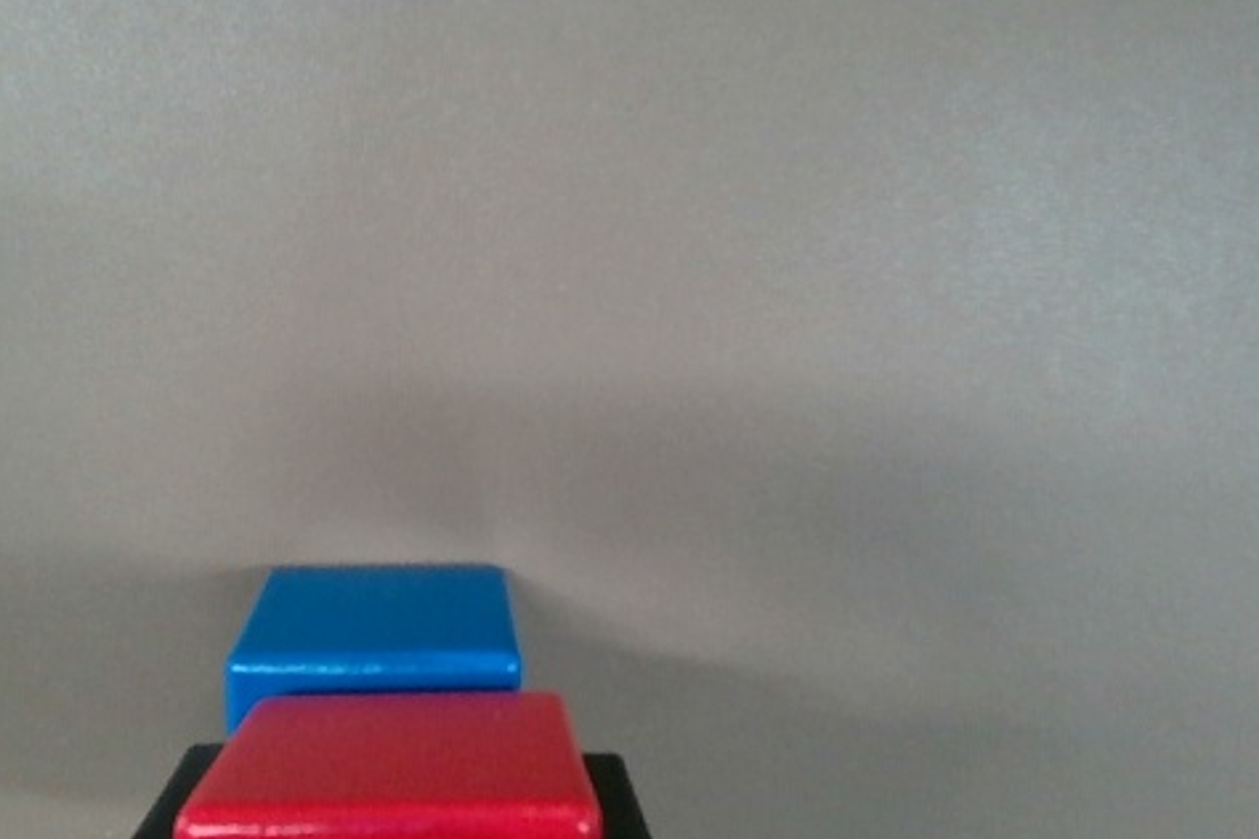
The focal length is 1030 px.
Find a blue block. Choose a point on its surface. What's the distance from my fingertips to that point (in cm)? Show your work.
Where the fingertips would meet: at (414, 808), depth ≈ 16.4 cm
Blue block: at (330, 627), depth ≈ 18.2 cm
Ahead = object depth − fingertip depth = 18.2 − 16.4 = 1.8 cm
Right of the fingertips ≈ -1.6 cm
Down from the fingertips ≈ -2.6 cm
Distance = √(ahead² + right² + down²) = √(1.8² + (-1.6)² + (-2.6)²) = 3.5 cm
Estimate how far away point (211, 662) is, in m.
0.215
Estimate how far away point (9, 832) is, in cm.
22.0
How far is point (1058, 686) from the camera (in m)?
0.227
